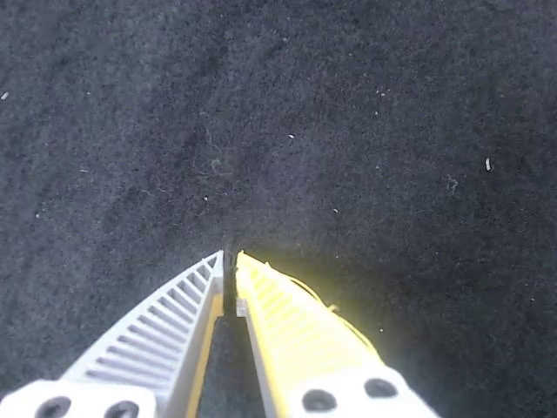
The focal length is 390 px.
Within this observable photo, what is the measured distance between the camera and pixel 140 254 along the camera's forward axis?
5.32 inches

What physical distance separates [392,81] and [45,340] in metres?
0.148

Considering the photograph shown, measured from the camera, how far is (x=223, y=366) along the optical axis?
13.0cm

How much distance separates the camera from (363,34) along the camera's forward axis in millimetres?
138

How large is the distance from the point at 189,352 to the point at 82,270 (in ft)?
0.224

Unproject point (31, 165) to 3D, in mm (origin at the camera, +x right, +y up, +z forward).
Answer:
(-83, 13, 139)

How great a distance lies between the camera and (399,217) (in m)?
0.134

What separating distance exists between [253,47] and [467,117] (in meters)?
0.077

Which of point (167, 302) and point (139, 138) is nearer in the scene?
point (167, 302)

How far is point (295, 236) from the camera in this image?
0.134 meters

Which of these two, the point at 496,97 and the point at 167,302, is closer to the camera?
the point at 167,302

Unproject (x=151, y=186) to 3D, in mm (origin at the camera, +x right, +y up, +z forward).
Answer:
(-40, 6, 136)

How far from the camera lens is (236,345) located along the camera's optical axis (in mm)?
129

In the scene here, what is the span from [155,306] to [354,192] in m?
0.074

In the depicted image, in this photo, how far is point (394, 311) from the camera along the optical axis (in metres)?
0.132

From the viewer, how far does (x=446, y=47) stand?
138 millimetres

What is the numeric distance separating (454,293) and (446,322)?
10 mm

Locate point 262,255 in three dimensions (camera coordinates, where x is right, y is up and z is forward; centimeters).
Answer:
(-0.2, -1.8, 13.4)

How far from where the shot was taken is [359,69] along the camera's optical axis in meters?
0.138

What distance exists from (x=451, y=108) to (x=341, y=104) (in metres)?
0.037

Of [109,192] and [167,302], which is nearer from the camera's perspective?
[167,302]
